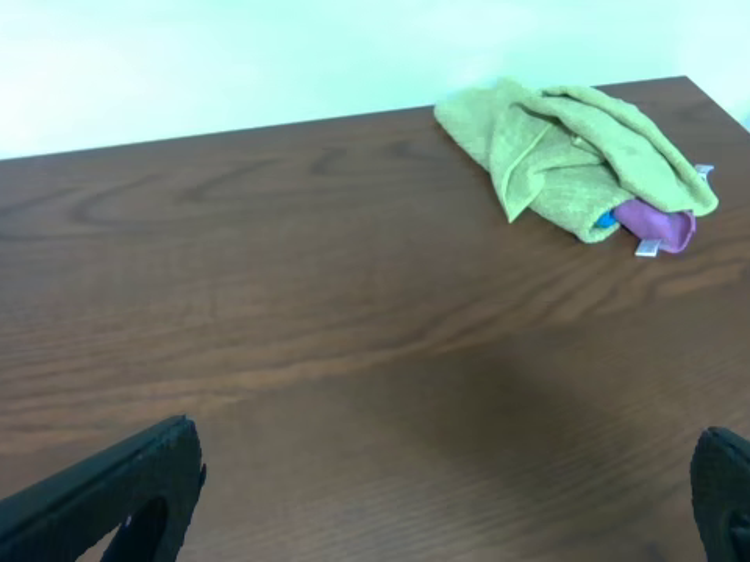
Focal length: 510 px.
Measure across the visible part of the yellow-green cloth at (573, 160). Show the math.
True span ≈ 31.3 cm
Opposite edges: (442, 124), (716, 200)
Span in pixels = √((716 − 442)² + (200 − 124)²) = 284 px
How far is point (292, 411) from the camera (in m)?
0.38
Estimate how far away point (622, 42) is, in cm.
69.1
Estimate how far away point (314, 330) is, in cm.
42.9
